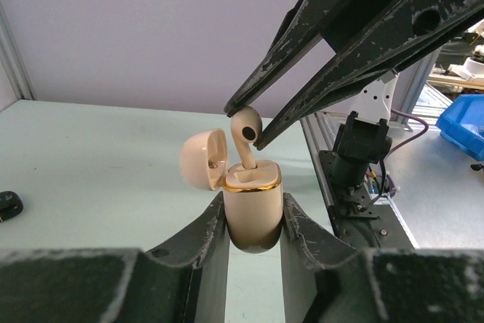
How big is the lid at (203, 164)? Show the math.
True size ~ 2.1 cm
Edges: (203, 132), (203, 189)
Size in the image = 189 - 132 = 57 px
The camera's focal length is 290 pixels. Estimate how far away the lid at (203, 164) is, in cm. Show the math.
Depth = focal length * true size / size in the image = 290 * 2.1 / 57 = 10.7 cm
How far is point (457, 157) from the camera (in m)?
0.701
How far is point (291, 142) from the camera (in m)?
0.683
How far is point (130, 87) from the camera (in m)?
0.755
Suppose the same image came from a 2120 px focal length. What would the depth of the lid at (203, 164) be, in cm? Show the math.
Depth = focal length * true size / size in the image = 2120 * 2.1 / 57 = 78.1 cm
